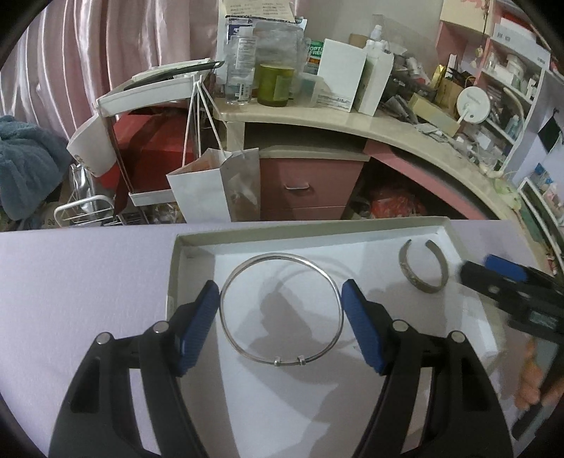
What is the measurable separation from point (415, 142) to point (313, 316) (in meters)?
0.562

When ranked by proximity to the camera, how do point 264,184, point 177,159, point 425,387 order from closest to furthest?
point 425,387
point 177,159
point 264,184

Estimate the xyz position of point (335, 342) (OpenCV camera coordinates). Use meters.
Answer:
(0.039, 0.082, 0.139)

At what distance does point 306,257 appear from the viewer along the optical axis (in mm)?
183

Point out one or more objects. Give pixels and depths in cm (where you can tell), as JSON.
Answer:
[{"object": "open cuff bracelet", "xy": [423, 284]}, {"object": "shallow white tray", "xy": [451, 236], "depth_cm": 20.8}, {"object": "thin round bangle", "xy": [282, 259]}]

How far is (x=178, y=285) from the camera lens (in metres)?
0.137

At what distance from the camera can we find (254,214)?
565 mm

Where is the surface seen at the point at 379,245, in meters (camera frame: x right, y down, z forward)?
(0.098, 0.015, 0.201)

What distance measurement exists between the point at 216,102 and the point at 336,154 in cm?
32.1

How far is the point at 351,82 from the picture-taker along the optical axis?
0.430 m

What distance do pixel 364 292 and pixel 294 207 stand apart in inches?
19.58

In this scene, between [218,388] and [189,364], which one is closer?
[189,364]

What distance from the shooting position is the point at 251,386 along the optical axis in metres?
0.114

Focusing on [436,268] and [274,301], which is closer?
[274,301]

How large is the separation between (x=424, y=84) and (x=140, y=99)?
38.74 inches

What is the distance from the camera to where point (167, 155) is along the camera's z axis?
0.392m

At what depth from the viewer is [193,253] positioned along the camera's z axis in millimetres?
163

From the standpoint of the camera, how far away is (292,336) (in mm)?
140
